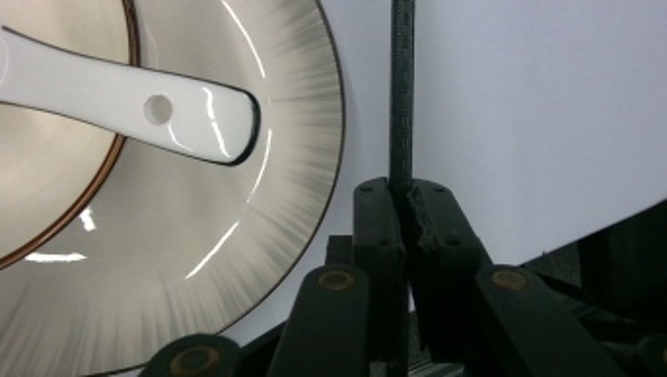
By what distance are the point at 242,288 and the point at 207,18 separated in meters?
0.104

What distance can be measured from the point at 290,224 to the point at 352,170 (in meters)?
0.043

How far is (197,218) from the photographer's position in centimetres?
17.3

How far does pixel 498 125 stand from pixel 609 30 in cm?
8.7

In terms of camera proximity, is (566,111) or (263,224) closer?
(263,224)

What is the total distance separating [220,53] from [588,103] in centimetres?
19.7

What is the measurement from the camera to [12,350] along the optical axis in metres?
0.150

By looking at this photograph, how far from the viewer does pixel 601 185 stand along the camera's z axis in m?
0.241

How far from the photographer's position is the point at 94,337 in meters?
0.161

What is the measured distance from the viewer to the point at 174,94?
93 millimetres

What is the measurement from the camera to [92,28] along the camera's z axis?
145 millimetres

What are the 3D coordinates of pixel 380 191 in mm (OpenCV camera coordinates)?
(11, 1, 101)

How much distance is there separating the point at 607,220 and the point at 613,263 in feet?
1.490

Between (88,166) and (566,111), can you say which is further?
(566,111)

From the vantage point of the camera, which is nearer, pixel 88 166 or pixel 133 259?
pixel 88 166

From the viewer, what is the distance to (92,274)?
16.7 centimetres

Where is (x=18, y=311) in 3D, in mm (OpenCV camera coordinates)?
(-111, 44, 157)

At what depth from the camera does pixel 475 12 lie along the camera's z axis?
7.87 inches

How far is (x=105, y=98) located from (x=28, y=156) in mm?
70

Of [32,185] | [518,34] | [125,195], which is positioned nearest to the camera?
[32,185]

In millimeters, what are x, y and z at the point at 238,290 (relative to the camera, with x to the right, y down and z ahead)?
(-37, 40, 170)

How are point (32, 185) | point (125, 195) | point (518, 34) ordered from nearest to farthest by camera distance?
point (32, 185) → point (125, 195) → point (518, 34)

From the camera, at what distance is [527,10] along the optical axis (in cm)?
20.7
